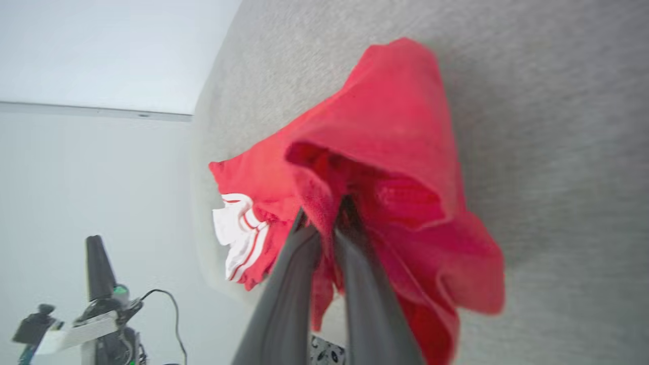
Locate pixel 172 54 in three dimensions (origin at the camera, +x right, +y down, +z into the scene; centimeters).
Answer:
(-42.5, -35.3, 68.4)

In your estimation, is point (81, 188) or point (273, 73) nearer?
point (273, 73)

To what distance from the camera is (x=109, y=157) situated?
920mm

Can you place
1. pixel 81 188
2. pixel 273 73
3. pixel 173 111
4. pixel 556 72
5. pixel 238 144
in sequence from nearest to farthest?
1. pixel 556 72
2. pixel 273 73
3. pixel 238 144
4. pixel 81 188
5. pixel 173 111

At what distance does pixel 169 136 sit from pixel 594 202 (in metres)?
1.26

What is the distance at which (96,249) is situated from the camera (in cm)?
32.1

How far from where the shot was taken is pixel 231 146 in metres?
0.41

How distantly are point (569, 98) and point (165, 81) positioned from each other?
0.98m

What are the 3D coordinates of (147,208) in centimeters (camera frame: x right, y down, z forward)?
(-65.6, 10.7, 90.8)

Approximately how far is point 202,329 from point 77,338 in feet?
2.46

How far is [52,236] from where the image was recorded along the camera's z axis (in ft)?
2.35

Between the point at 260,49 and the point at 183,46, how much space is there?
19.55 inches

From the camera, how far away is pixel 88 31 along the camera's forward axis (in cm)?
56.8

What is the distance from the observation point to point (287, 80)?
26.2 centimetres

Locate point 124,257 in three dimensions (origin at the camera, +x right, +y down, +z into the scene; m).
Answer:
(-0.692, 0.269, 0.838)

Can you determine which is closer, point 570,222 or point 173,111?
point 570,222

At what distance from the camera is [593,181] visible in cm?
9.7

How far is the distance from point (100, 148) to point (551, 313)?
125.5cm

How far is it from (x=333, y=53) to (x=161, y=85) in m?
0.84

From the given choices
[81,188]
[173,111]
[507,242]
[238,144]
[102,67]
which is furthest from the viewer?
[173,111]

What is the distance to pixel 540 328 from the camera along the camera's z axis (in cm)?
11.8

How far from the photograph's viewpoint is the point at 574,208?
0.337 feet

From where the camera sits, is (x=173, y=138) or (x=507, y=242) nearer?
(x=507, y=242)
